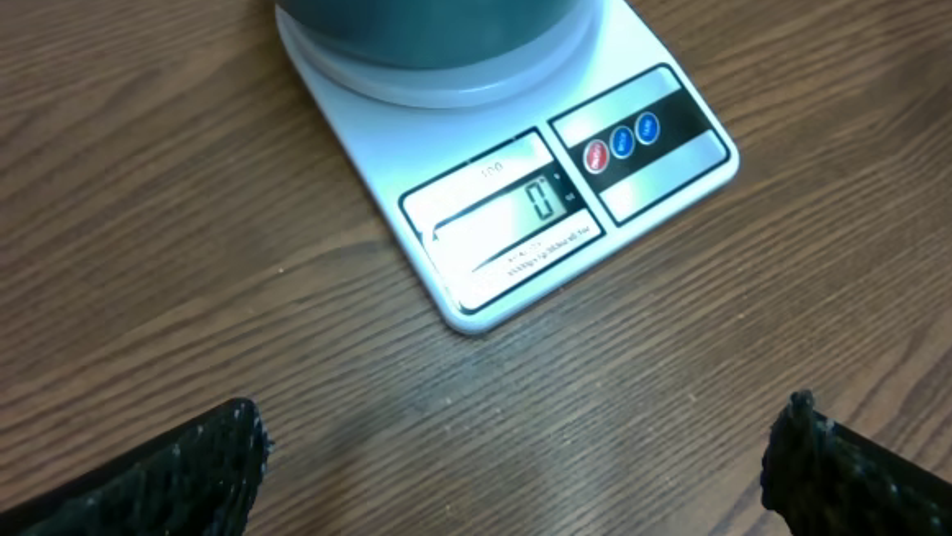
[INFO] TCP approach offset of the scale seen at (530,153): 149 millimeters
